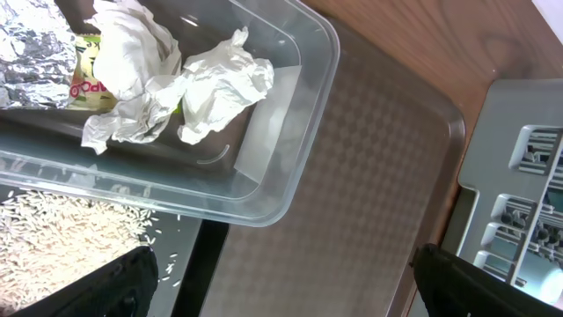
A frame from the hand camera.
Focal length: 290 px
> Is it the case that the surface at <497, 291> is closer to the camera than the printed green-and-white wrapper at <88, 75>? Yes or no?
yes
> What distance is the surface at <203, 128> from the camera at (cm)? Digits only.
19.4
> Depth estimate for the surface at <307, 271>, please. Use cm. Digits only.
31.8
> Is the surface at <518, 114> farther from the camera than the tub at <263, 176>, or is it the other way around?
surface at <518, 114>
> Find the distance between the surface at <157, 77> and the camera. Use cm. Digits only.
17.0
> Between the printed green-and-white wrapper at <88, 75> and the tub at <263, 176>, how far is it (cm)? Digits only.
13.6
